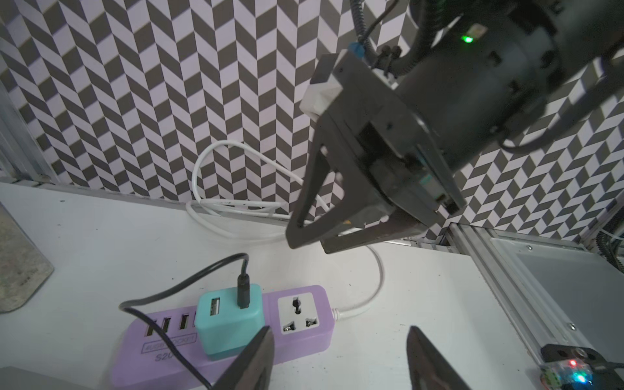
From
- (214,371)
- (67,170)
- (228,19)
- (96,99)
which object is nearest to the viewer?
(214,371)

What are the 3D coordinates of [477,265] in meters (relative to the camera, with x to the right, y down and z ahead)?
(0.228, 0.083, 0.329)

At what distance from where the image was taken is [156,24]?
28.3cm

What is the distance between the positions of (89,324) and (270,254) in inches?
6.75

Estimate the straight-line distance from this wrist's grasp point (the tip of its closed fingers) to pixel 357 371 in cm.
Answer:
13.6

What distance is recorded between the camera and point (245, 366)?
0.213 ft

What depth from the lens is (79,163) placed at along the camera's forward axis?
15.10 inches

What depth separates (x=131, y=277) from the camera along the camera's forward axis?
233mm

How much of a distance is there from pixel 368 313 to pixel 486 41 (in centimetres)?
23.3

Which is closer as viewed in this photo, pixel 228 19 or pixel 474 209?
pixel 228 19

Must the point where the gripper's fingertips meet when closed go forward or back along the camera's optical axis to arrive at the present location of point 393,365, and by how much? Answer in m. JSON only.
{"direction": "forward", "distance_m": 0.109}

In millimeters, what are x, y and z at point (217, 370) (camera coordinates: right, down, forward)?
(-83, 118, 167)

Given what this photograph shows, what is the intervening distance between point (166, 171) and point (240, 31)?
0.258 metres

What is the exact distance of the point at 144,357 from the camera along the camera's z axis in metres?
0.157

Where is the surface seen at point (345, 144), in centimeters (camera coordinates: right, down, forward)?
(1.0, -2.8, 10.9)

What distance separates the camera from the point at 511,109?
0.101 meters

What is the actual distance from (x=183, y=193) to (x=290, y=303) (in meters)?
0.327

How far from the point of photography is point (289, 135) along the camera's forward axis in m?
0.348

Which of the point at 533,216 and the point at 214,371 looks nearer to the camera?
the point at 214,371

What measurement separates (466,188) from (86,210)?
58.1 cm

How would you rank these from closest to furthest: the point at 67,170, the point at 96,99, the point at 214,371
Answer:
the point at 214,371 < the point at 96,99 < the point at 67,170

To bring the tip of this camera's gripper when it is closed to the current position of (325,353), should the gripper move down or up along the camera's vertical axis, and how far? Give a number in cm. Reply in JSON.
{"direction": "down", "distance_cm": 7.7}

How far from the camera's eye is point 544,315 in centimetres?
26.4

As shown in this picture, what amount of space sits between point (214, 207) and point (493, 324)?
404 millimetres

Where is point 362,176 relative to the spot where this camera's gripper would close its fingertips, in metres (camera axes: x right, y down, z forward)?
(0.017, -0.063, 0.006)

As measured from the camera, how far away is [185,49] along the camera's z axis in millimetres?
298

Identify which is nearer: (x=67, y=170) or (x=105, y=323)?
(x=105, y=323)
